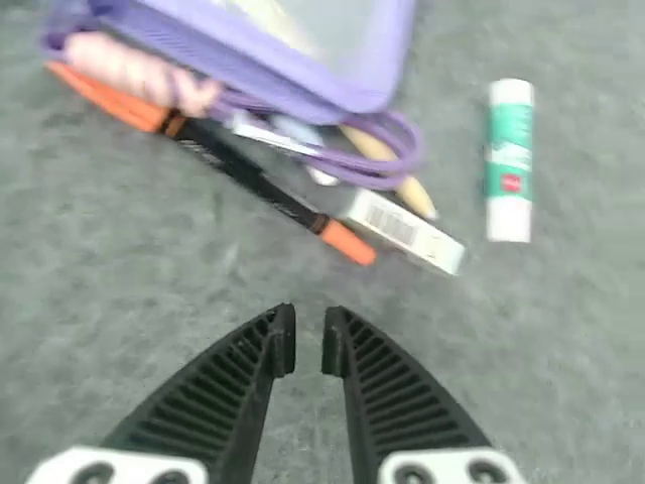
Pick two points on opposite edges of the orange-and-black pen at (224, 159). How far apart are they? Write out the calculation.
Physical span ≈ 13.0 cm
Edges: (83, 74), (373, 249)
Span in the image = √((373 − 83)² + (249 − 74)²) = 339 px
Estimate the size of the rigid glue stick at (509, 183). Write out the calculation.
Physical span ≈ 8.2 cm
Edges: (508, 241), (511, 79)
Span in the image = √((511 − 508)² + (241 − 79)²) = 162 px
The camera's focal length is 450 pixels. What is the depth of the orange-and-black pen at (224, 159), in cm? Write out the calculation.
Distance from the camera = focal length × physical span ÷ span in the image = 450 × 13.0 ÷ 339 = 17.3 cm
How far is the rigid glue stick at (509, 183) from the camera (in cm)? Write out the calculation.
Distance from the camera = focal length × physical span ÷ span in the image = 450 × 8.2 ÷ 162 = 22.8 cm
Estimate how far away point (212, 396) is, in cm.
9.2
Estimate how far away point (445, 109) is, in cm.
23.2
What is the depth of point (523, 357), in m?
0.246
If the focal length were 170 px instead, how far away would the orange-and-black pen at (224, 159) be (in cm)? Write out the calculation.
Distance from the camera = focal length × physical span ÷ span in the image = 170 × 13.0 ÷ 339 = 6.5 cm
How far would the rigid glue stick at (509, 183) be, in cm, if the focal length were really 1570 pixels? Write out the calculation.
Distance from the camera = focal length × physical span ÷ span in the image = 1570 × 8.2 ÷ 162 = 79.5 cm
